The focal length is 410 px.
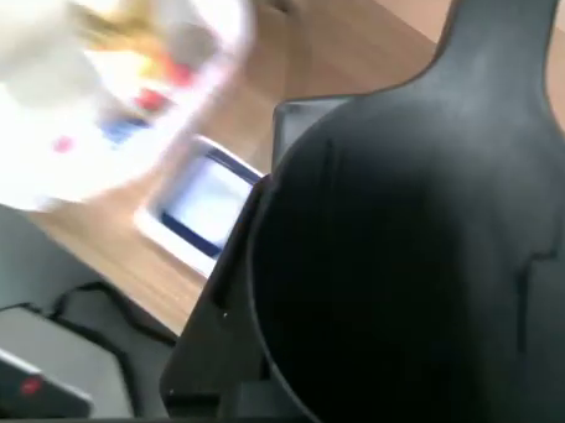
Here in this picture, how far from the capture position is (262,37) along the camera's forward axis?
0.442 meters

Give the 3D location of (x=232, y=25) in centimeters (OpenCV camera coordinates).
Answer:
(-4.9, -18.5, 39.9)

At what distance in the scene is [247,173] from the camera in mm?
415

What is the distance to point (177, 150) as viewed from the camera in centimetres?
42.2

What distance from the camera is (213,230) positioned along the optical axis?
1.317ft

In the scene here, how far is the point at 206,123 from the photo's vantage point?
1.400 feet

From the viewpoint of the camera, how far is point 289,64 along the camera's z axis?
44.2cm

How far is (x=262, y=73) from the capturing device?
43.8 centimetres

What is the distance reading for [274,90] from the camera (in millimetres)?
436

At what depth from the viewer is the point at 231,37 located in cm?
40.4

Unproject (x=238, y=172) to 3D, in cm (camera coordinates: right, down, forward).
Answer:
(-4.3, -4.0, 41.5)

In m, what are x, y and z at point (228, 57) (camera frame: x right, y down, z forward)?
(-0.054, -0.158, 0.413)
